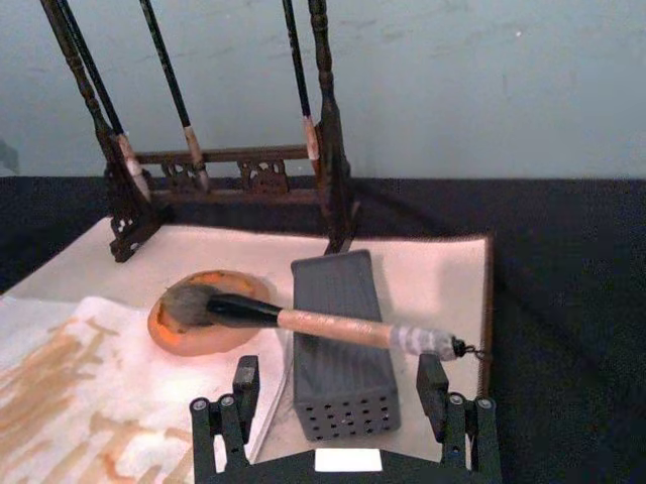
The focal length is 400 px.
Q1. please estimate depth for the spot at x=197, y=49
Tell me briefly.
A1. The spot at x=197, y=49 sits 51 centimeters from the camera.

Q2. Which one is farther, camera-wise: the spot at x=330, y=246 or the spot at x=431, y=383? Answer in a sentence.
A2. In terms of distance to the camera, between the spot at x=330, y=246 and the spot at x=431, y=383 the larger belongs to the spot at x=330, y=246.

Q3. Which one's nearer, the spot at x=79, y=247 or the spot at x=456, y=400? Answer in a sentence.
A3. Of the spot at x=79, y=247 and the spot at x=456, y=400, the shallower in depth is the spot at x=456, y=400.

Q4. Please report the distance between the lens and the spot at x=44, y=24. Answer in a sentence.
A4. The range from the camera to the spot at x=44, y=24 is 56 centimeters.

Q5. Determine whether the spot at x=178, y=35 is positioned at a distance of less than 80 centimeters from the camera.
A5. yes

